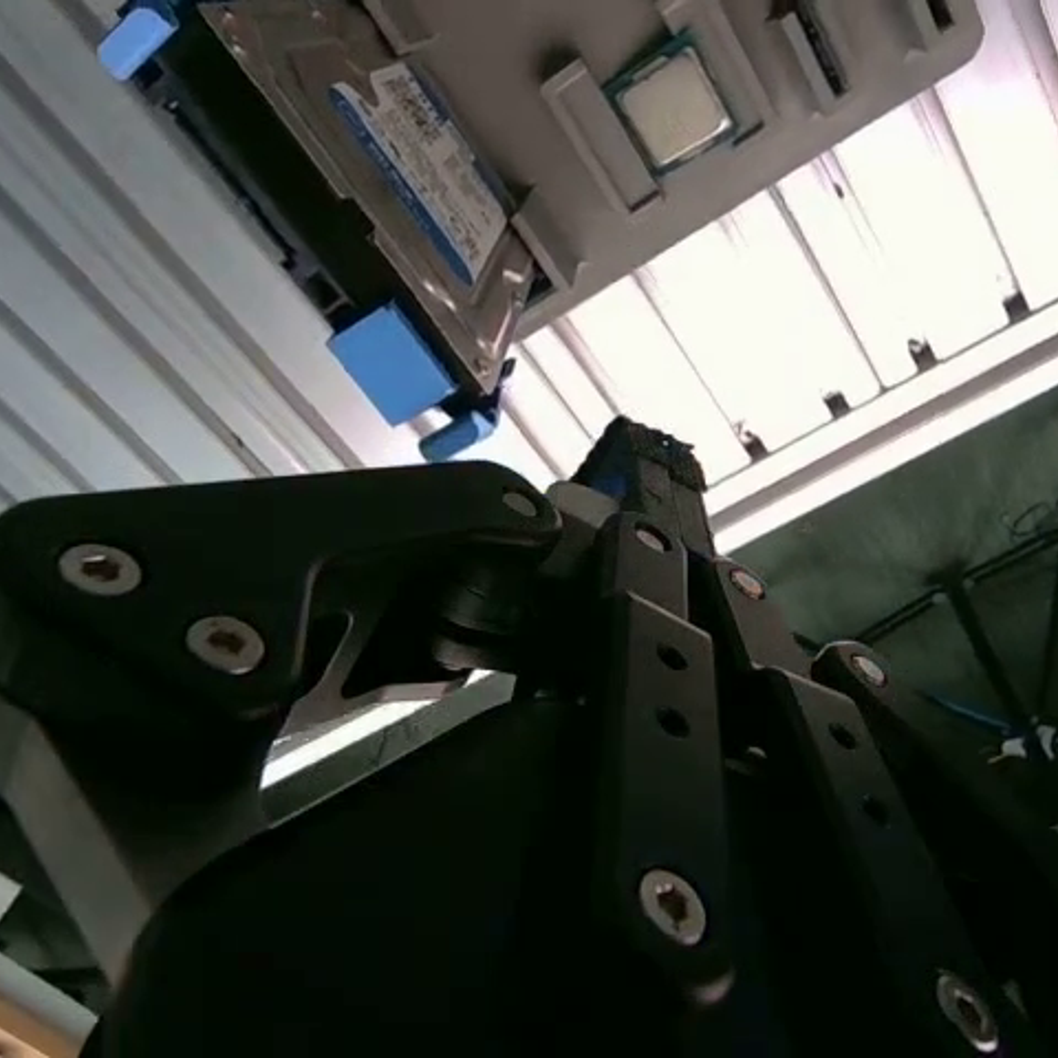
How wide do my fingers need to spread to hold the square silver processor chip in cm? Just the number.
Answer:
3.2
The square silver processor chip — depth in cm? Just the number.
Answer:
30.5
